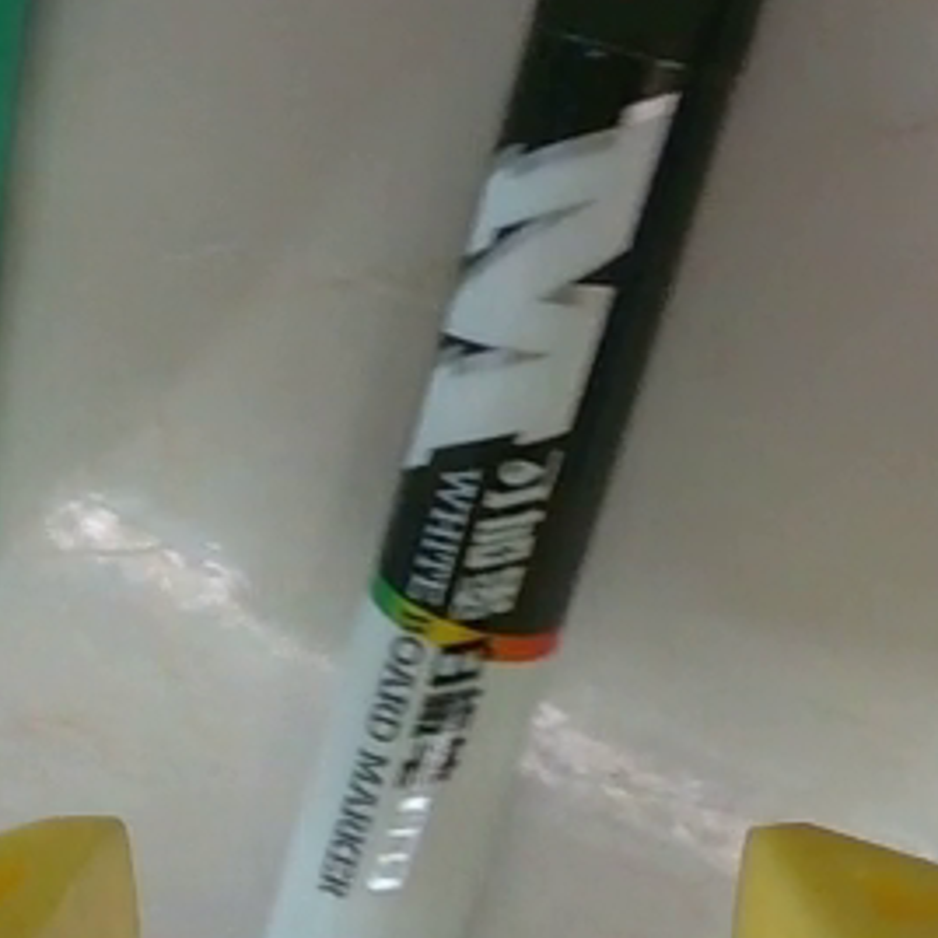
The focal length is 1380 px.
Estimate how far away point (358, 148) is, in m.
0.108
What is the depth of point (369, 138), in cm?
10.8
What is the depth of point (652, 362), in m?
0.108
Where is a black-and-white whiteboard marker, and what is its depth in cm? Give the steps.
Position in the image: (477, 572)
Edges: (436, 352), (629, 413)
Apparent span = sqrt((629 - 436)**2 + (413 - 352)**2) = 202 px
Physical span ~ 1.5 cm
Distance from the camera = focal length * physical span / apparent span = 1380 * 1.5 / 202 = 10.2 cm
